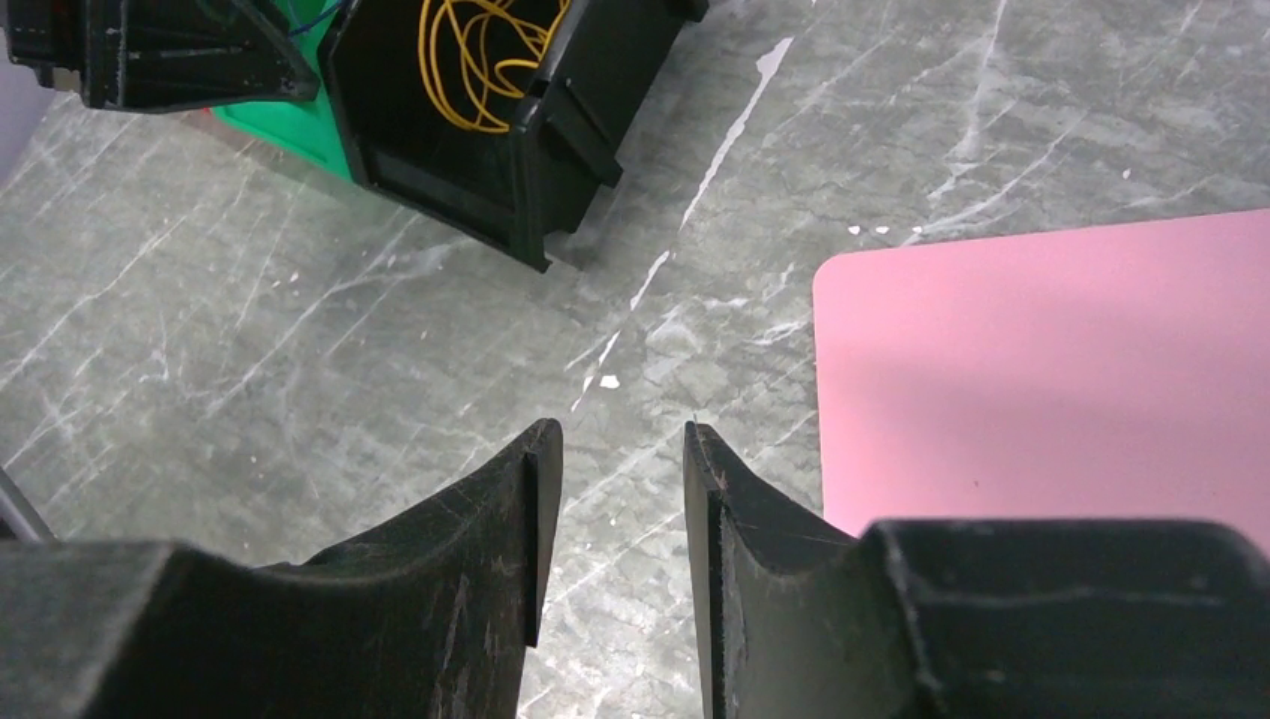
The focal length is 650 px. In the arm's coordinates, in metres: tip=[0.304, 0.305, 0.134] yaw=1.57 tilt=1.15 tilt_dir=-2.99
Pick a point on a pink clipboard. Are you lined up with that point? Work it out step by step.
Pink clipboard: at (1043, 363)
Spot straight below the gripper: (732, 475)
Offset right in the image ~ 0.115 m
Offset up in the image ~ 0.037 m
Image right, in the arm's axes = (cos(yaw), sin(yaw)) = (cos(1.57), sin(1.57)) = (0.001, 1.000)
Image up, in the arm's axes = (-sin(yaw), cos(yaw)) = (-1.000, 0.001)
Move = offset right * image right + offset up * image up = 0.115 * (0.001, 1.000) + 0.037 * (-1.000, 0.001) = (-0.037, 0.115) m
Target = tip + move = (0.304, 0.305) + (-0.037, 0.115) = (0.267, 0.420) m
Distance to move = sqrt((-0.037)**2 + 0.115**2) = 0.121 m
Lined up (within 0.02 m)? 0.121 >= 0.02, so no
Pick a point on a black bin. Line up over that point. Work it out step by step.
Black bin: at (526, 164)
Spot straight below the gripper: (732, 475)
Offset right in the image ~ -0.060 m
Offset up in the image ~ 0.111 m
Image right, in the arm's axes = (cos(yaw), sin(yaw)) = (cos(1.57), sin(1.57)) = (0.001, 1.000)
Image up, in the arm's axes = (-sin(yaw), cos(yaw)) = (-1.000, 0.001)
Move = offset right * image right + offset up * image up = -0.060 * (0.001, 1.000) + 0.111 * (-1.000, 0.001) = (-0.111, -0.060) m
Target = tip + move = (0.304, 0.305) + (-0.111, -0.060) = (0.193, 0.245) m
Distance to move = sqrt((-0.111)**2 + (-0.060)**2) = 0.126 m
Lined up before moving (within 0.02 m)? 0.126 >= 0.02, so no
